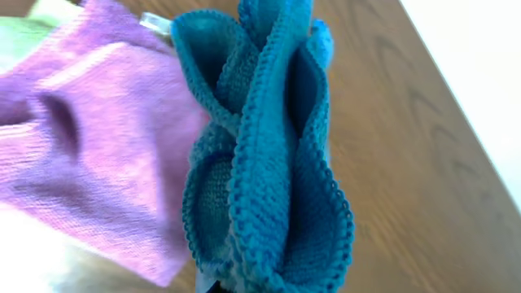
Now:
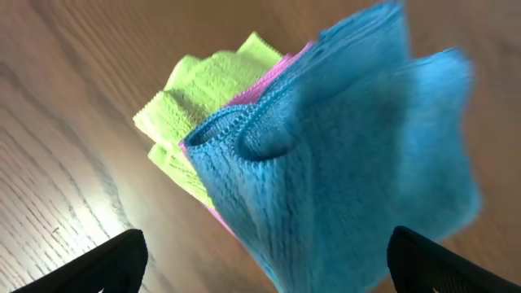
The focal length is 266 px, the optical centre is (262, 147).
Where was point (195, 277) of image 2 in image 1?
out of view
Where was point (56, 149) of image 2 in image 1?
out of view
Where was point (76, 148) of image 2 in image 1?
out of view
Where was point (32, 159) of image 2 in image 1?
out of view
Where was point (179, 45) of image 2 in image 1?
out of view
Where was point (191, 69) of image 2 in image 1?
out of view
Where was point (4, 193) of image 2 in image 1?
out of view
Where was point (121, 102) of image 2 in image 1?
out of view
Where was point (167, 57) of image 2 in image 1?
out of view
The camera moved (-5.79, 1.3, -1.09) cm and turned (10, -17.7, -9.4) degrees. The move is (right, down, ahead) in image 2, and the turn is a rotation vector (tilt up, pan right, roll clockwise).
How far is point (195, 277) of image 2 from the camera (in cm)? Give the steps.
In image 1: out of view, so can't triangulate
Depth ≈ 24.7 cm
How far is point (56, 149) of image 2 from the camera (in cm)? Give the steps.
In image 1: out of view, so can't triangulate
Depth ≈ 23.5 cm
